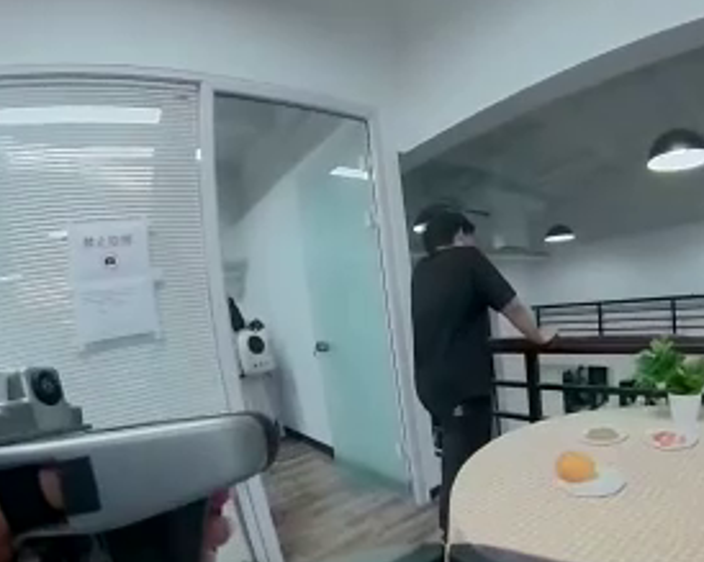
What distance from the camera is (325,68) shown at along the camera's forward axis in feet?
7.299

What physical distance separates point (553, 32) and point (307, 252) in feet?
7.037

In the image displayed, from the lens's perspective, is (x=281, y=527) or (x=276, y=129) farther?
(x=276, y=129)

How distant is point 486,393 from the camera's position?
145.4cm

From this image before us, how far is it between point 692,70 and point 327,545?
523.5cm

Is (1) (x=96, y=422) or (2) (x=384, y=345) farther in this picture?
(2) (x=384, y=345)

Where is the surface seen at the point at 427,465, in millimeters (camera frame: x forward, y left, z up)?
(2143, -433, -1121)

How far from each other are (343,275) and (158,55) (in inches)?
63.04

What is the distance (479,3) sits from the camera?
74.88 inches

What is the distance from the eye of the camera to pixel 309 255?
2.984m

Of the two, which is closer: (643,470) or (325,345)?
(643,470)

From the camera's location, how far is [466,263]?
1.521m

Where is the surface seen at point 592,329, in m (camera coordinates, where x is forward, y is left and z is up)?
(6.637, -4.696, -0.830)

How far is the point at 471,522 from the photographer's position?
63.9 cm

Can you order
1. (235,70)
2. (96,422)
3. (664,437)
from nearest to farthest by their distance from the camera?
(664,437) → (96,422) → (235,70)

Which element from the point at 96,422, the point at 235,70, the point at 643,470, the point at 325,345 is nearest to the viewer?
the point at 643,470

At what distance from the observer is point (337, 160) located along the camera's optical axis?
258.0 cm

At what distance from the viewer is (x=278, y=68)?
81.90 inches

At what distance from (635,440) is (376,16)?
2.828 metres

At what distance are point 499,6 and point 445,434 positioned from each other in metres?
2.147

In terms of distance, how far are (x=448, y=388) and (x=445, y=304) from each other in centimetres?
34.4

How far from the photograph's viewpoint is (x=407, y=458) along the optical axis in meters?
2.129

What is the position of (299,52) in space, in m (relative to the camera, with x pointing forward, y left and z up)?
(2.155, 0.332, 1.288)
